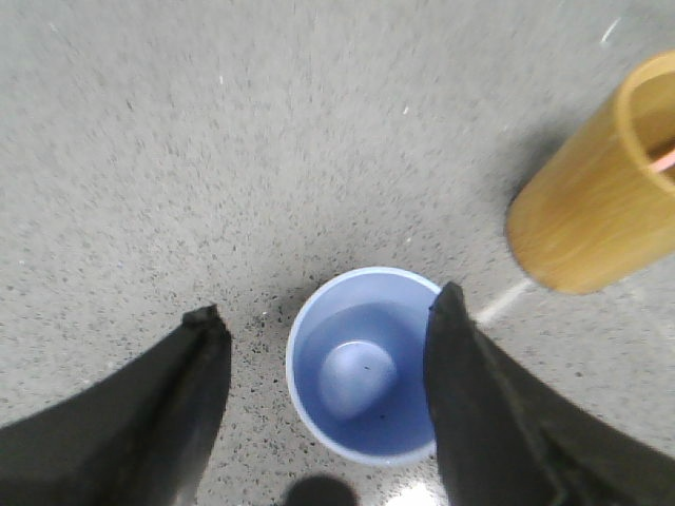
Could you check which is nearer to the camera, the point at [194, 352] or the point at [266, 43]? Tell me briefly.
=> Looks like the point at [194, 352].
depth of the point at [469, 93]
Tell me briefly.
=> 15.1 inches.
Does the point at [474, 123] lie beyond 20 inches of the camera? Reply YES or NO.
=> NO
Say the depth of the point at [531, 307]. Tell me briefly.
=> I'd estimate 12.9 inches.
